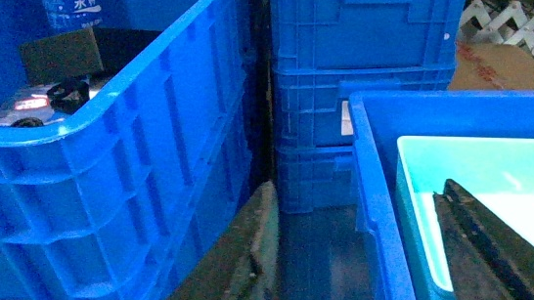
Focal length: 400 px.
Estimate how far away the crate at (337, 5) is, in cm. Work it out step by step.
Real span ≈ 30.7 cm
Edges: (271, 2), (461, 13)
Span in pixels = √((461 − 271)² + (13 − 2)²) = 190 px
Depth = focal length × real span ÷ span in pixels = 400 × 30.7 ÷ 190 = 64.6 cm
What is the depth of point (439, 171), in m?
0.587
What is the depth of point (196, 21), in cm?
38.8
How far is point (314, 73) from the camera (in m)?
0.646
